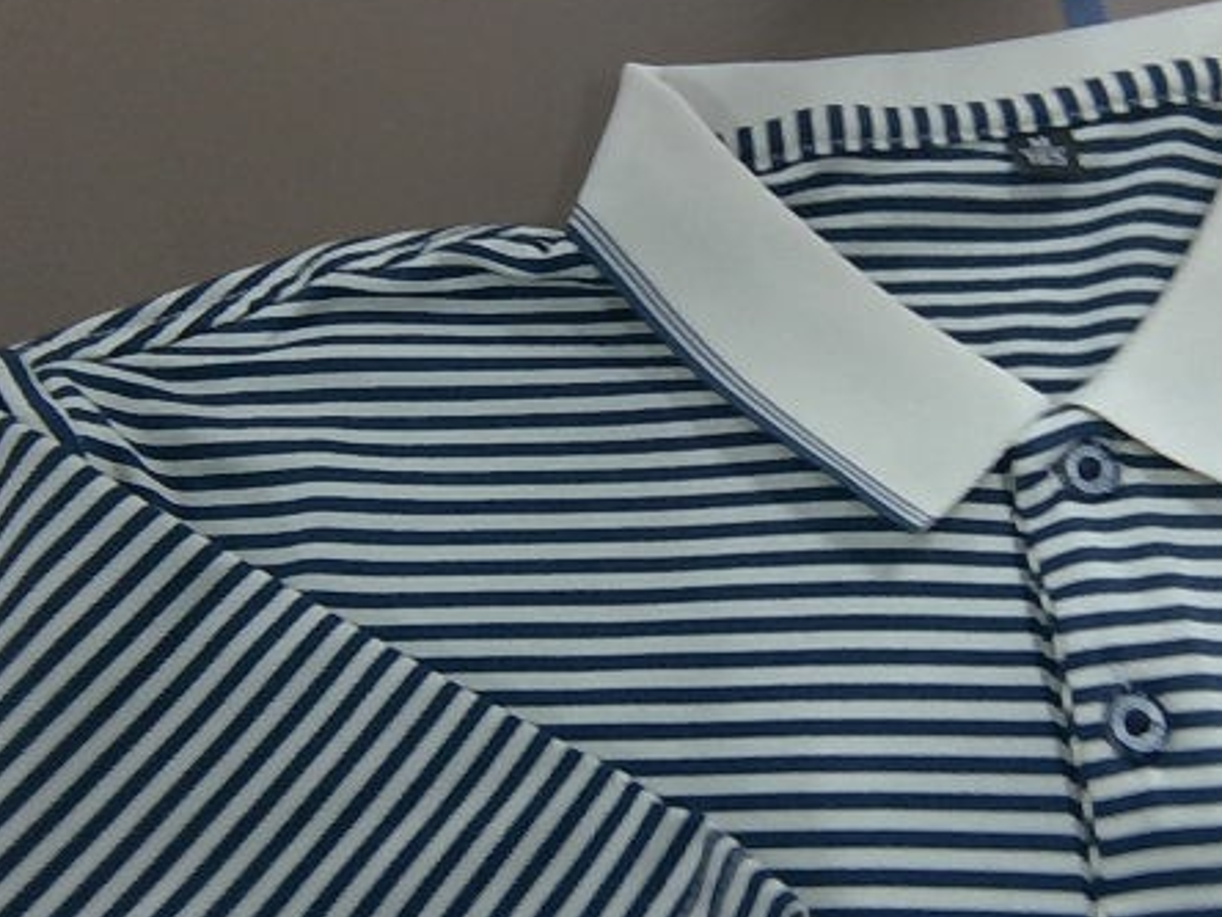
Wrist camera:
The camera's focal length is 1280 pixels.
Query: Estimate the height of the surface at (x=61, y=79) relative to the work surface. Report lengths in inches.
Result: Its height is 0.0 in.
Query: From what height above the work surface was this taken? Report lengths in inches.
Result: The camera is at 9.1 in.
